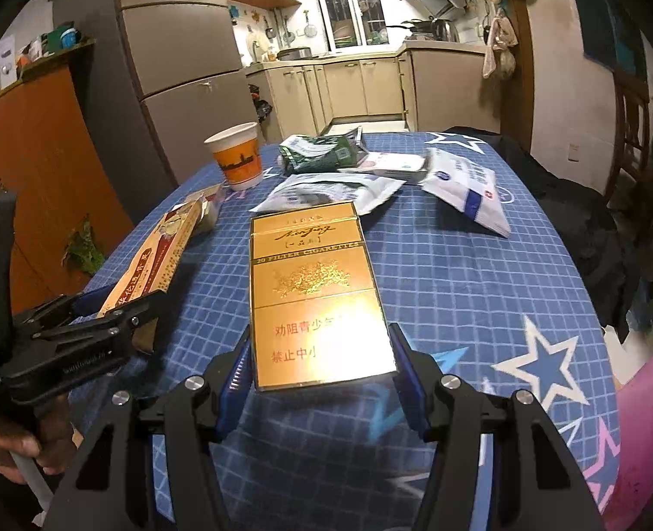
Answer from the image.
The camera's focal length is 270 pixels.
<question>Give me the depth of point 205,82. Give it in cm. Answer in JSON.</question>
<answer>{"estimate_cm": 68.9}</answer>
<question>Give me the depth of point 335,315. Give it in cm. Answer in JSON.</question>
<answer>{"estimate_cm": 10.0}</answer>
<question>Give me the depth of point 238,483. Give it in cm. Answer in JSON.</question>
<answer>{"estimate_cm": 9.8}</answer>
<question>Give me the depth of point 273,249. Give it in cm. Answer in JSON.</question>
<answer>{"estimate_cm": 11.8}</answer>
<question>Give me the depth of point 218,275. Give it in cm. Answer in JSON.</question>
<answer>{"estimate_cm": 22.4}</answer>
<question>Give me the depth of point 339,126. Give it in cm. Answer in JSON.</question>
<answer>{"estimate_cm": 253.0}</answer>
